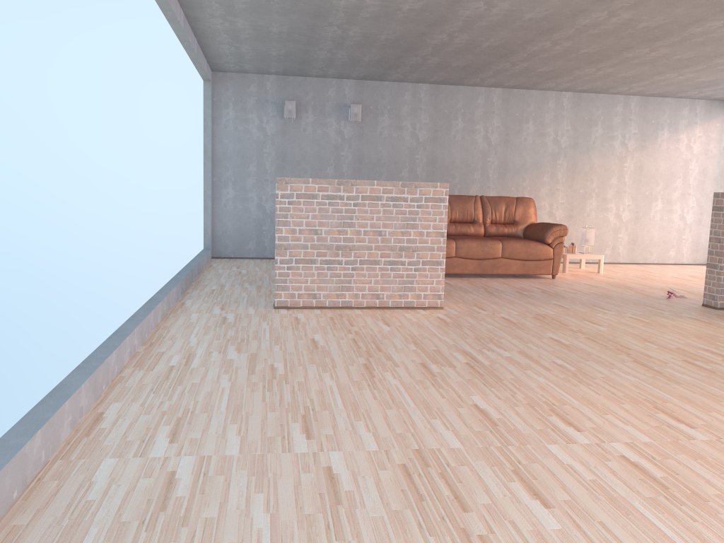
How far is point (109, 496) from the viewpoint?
195 cm

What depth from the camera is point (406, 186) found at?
512 centimetres

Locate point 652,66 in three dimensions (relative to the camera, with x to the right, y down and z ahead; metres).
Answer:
(3.30, -2.32, 7.11)

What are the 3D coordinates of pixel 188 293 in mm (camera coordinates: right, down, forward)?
(-1582, 197, 5716)

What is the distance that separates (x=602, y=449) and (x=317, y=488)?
115 centimetres

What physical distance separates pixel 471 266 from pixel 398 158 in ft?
7.37

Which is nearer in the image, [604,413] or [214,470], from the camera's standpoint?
[214,470]

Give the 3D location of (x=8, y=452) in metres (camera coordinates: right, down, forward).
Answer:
(-1.08, 0.56, 1.92)

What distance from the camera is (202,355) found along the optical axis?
143 inches

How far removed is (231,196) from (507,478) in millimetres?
6929

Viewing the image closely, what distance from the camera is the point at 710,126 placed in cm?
937

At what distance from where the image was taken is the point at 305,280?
5.10 meters

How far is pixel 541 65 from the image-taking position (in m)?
7.22

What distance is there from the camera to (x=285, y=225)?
5.01m

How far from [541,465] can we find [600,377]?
52.3 inches

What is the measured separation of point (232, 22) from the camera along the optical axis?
5778 mm

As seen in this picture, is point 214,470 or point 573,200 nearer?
point 214,470

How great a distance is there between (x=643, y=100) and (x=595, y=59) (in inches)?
112

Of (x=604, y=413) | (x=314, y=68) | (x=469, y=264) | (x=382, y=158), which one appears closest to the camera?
(x=604, y=413)

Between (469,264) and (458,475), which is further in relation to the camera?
(469,264)

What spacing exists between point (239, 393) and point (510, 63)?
18.4ft

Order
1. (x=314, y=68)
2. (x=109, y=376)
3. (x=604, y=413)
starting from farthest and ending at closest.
(x=314, y=68) → (x=109, y=376) → (x=604, y=413)

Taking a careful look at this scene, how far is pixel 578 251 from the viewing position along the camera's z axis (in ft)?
28.4
